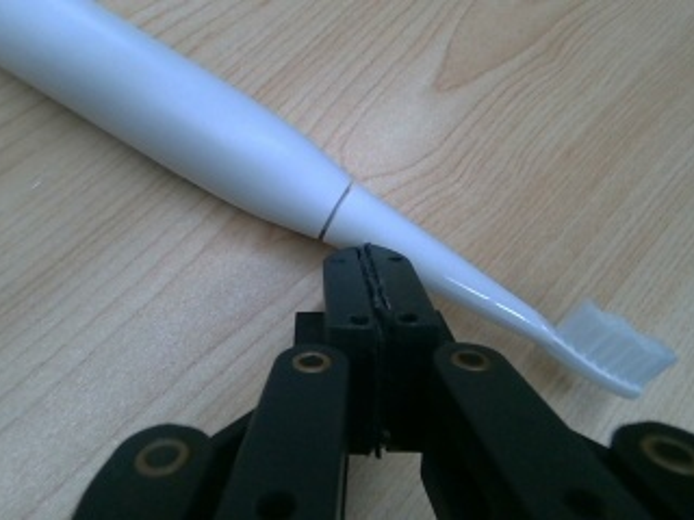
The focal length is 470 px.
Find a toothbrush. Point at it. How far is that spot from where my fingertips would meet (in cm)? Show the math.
Where the fingertips would meet: at (352, 291), depth: about 11.4 cm
Toothbrush: at (90, 59), depth: about 10.6 cm
Forward = object depth - fingertip depth = 10.6 - 11.4 = -0.8 cm
Right of the fingertips: about -6.0 cm
Down from the fingertips: about -5.3 cm
Straight-line distance = sqrt(forward^2 + right^2 + down^2) = sqrt((-0.8)^2 + (-6.0)^2 + (-5.3)^2) = 8.0 cm
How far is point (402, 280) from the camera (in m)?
0.087
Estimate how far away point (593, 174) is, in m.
0.141
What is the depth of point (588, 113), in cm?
14.8
